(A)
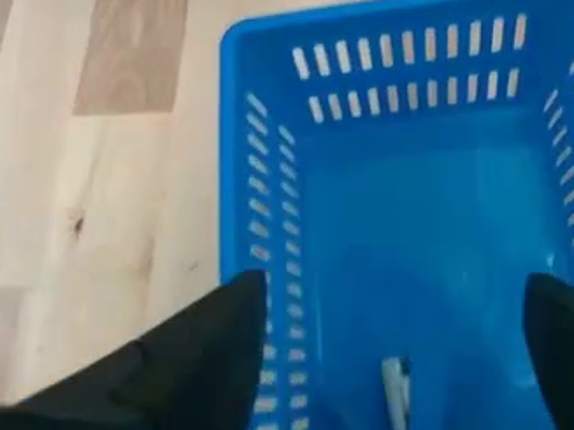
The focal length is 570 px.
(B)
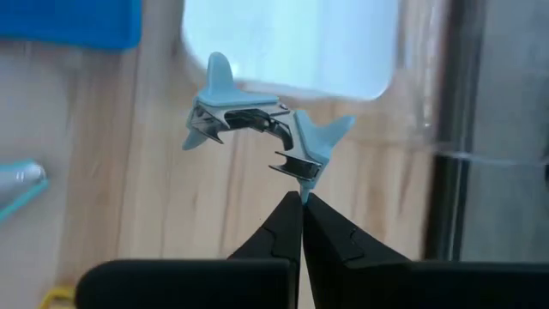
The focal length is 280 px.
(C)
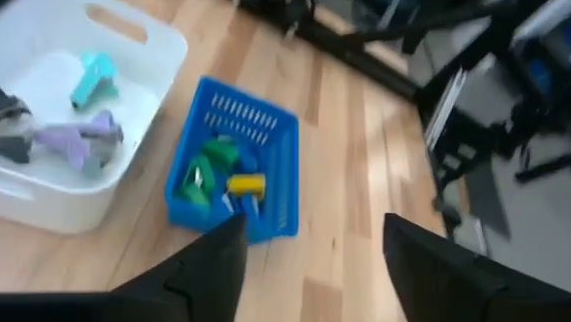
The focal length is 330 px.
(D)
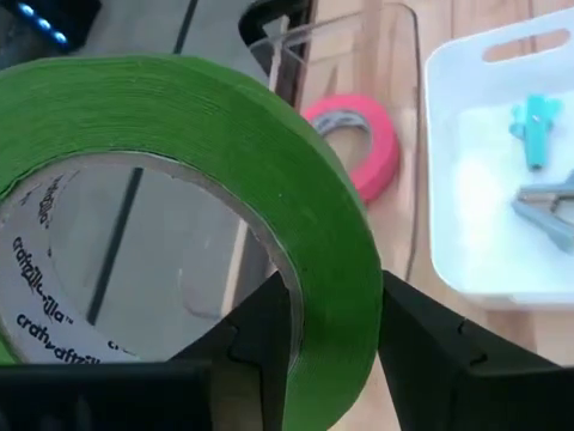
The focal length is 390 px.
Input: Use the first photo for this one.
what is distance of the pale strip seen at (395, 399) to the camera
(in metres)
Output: Depth: 0.169 meters.
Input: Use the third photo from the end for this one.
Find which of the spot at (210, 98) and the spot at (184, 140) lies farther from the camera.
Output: The spot at (184, 140) sits farther back.
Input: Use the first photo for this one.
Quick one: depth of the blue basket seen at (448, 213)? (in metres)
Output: Somewhere near 0.195 meters.
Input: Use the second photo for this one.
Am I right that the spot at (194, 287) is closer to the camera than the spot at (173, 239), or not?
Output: yes
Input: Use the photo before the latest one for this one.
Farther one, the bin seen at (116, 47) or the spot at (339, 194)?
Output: The spot at (339, 194) is further.
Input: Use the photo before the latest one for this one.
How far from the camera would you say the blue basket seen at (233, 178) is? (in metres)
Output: About 0.322 meters.
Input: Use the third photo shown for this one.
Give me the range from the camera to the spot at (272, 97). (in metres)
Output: I'd say 0.464 meters.
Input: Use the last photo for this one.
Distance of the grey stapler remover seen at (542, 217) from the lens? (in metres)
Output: Approximately 0.271 meters.
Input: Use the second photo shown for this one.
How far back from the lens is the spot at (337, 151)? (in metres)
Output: About 0.274 meters.
